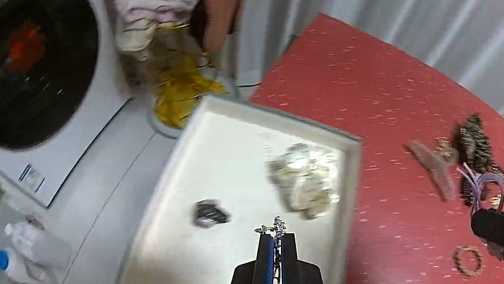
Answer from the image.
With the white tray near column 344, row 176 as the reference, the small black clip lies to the left in the picture.
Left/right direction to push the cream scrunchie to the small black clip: left.
